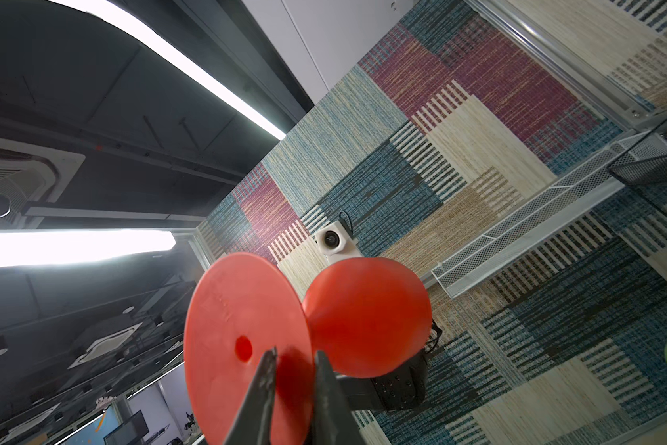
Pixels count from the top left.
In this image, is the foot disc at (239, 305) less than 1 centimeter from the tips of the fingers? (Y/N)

N.

